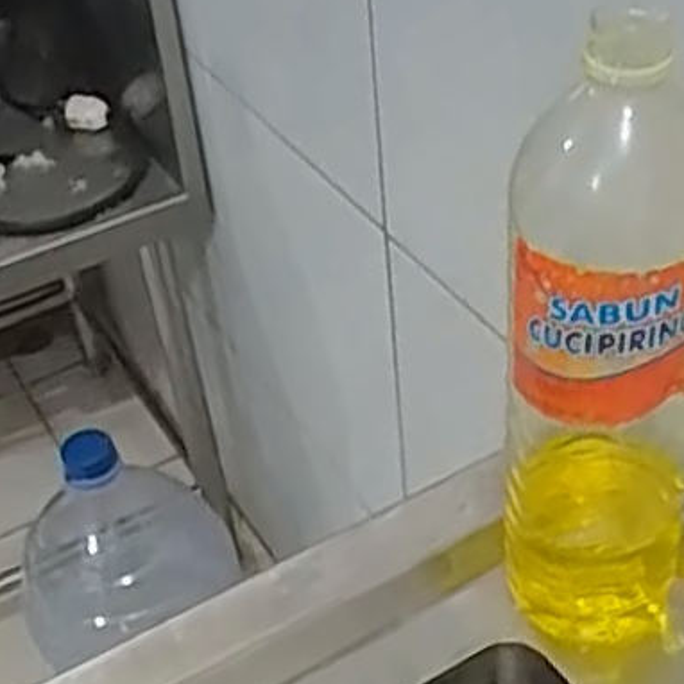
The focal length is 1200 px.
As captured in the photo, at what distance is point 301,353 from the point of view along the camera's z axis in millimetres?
1635

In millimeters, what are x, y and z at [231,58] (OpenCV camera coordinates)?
(-117, -303, 1307)

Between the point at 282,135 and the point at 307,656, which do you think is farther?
the point at 282,135

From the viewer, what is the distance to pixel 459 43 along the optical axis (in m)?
1.094

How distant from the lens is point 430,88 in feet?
3.706

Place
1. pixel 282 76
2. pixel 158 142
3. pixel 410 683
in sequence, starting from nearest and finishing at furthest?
pixel 410 683 → pixel 282 76 → pixel 158 142

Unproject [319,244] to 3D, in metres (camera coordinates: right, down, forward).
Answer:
(-0.028, -0.122, 1.516)

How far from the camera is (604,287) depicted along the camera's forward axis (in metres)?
0.438

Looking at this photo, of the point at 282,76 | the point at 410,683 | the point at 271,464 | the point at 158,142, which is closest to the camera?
the point at 410,683

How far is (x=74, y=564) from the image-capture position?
1.558 metres

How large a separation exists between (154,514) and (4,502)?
514 millimetres

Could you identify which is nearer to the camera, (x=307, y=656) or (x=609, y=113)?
(x=609, y=113)

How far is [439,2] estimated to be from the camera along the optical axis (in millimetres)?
1051

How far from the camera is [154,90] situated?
1428mm

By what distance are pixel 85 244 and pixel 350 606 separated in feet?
2.512

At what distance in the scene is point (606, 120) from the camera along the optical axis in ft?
1.421

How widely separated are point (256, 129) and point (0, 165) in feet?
0.943

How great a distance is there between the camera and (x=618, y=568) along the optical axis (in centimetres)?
55.0

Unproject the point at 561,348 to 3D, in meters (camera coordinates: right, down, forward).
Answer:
(0.085, 0.002, 0.463)

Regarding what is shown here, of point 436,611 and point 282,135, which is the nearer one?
point 436,611

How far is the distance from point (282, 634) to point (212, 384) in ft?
3.472

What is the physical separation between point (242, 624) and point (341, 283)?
3.239 feet

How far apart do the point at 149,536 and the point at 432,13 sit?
2.711ft
